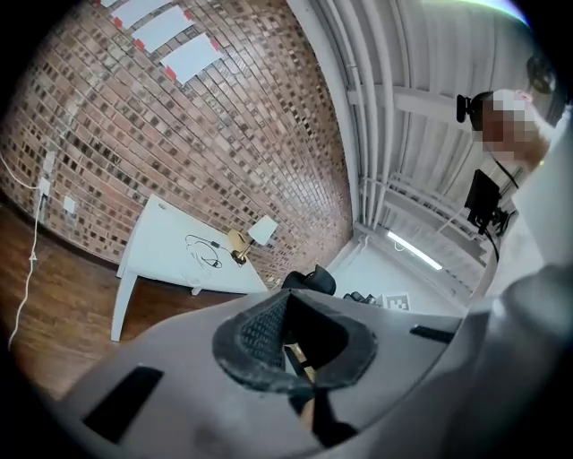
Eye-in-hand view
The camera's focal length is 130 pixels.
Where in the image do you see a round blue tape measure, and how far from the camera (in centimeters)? There isn't a round blue tape measure in this view.
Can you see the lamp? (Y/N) Y
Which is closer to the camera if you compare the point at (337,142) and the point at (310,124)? the point at (310,124)
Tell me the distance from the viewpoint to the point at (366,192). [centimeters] 213.4 centimeters
